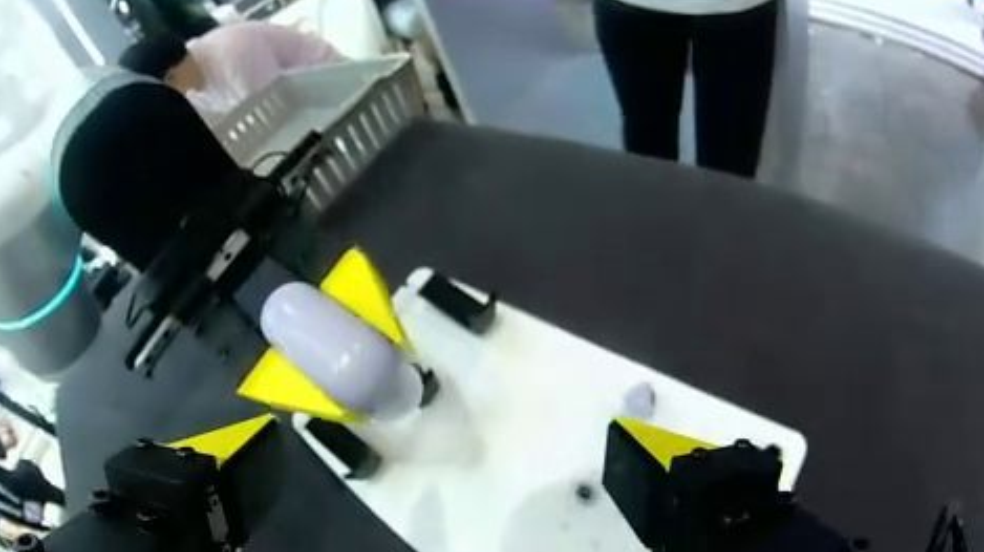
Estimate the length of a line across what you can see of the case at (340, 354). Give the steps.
Physical size ≈ 2.2 cm
Opposite edges: (317, 386), (364, 323)
Apparent size = √((364 − 317)² + (386 − 323)²) = 79 px
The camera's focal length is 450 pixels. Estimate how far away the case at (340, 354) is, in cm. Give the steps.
Distance = focal length × physical size ÷ apparent size = 450 × 2.2 ÷ 79 = 12.5 cm
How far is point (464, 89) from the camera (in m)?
1.62
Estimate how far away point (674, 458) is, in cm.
7.8
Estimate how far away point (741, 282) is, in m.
0.25
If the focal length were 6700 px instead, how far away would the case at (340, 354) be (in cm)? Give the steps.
Distance = focal length × physical size ÷ apparent size = 6700 × 2.2 ÷ 79 = 186.6 cm
